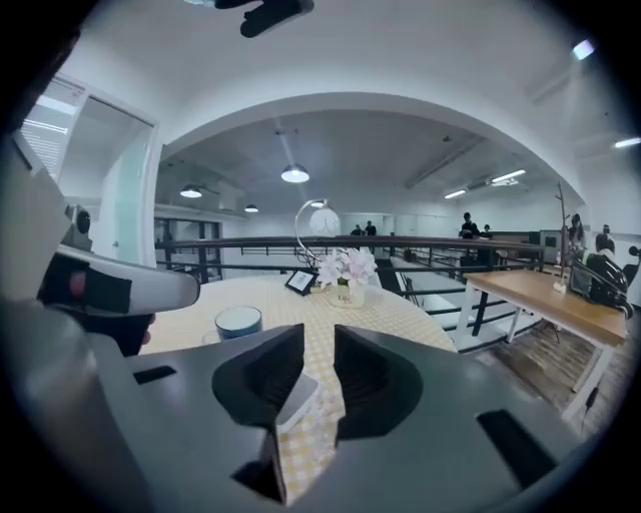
**Question:** Could you check which is nearer to the camera, the railing at (451, 246) or the small framed stand at (300, 282)? Answer in JSON.
**Answer:** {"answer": "small framed stand"}

**Question:** How far is the cup at (238, 323) from me, looking through this camera, in millimeters? No need to be exact. Answer in JSON.
**Answer:** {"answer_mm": 200}

**Question:** For the log: distance between the spot at (265, 148) and the small framed stand at (300, 282), in millimeters? No need to be exact. Answer in JSON.
**Answer:** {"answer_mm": 3550}

